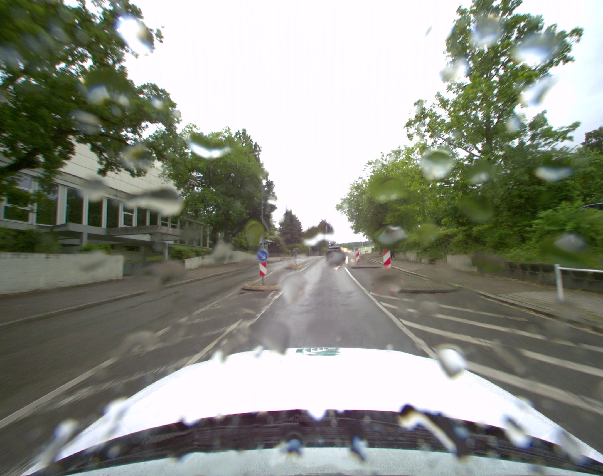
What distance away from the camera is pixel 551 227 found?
7.81 m

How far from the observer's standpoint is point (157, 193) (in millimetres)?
34936

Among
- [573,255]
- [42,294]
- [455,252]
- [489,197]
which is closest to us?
[573,255]

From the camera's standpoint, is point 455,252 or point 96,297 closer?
point 96,297

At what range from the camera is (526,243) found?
10.0 metres

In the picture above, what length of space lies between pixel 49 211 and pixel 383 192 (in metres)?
35.3

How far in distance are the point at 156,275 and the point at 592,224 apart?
19.8 meters

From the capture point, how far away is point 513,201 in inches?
410

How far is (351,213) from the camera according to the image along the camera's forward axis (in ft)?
142

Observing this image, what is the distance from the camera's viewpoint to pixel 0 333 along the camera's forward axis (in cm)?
532

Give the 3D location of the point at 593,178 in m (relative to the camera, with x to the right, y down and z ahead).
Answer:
(40.16, -8.07, 35.44)

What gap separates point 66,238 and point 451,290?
20.2 m

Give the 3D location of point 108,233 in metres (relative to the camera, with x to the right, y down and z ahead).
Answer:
(-10.91, -0.23, 15.86)

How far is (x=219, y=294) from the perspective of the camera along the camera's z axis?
32.4ft

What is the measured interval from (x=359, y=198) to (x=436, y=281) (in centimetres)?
2888

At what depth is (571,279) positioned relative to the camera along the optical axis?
7111 mm

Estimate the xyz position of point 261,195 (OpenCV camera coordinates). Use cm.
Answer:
(-420, -449, 2910)

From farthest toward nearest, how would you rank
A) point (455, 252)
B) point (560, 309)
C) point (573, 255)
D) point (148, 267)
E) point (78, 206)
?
point (78, 206)
point (148, 267)
point (455, 252)
point (573, 255)
point (560, 309)

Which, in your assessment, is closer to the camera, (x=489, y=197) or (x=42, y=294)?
(x=42, y=294)

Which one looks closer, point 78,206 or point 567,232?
point 567,232

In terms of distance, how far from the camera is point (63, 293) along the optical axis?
9.81 m

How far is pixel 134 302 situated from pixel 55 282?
5182 millimetres

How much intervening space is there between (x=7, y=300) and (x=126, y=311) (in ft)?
16.7
